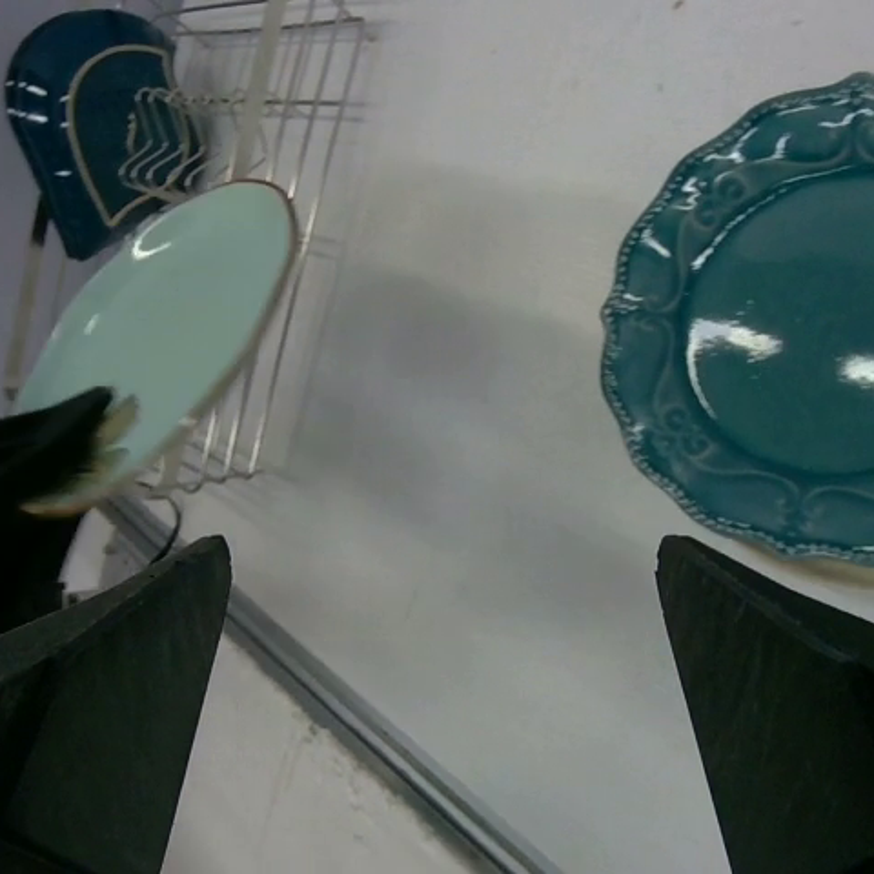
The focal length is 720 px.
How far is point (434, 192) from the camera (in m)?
0.508
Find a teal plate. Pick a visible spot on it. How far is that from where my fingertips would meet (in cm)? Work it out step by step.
Where the fingertips would meet: pixel (439, 554), depth ≈ 14.9 cm
Teal plate: pixel (814, 374), depth ≈ 30.9 cm
Ahead = object depth - fingertip depth = 30.9 - 14.9 = 16.0 cm
Right of the fingertips ≈ 16.1 cm
Down from the fingertips ≈ -5.3 cm
Total distance = √(ahead² + right² + down²) = √(16.0² + 16.1² + (-5.3)²) = 23.3 cm
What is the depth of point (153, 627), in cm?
11.0
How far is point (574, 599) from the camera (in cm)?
41.9
